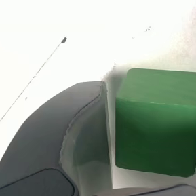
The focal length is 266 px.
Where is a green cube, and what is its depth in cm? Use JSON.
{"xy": [161, 122], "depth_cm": 11.2}
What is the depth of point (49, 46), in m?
0.157
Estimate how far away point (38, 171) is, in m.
0.075
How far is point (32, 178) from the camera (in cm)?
7.3
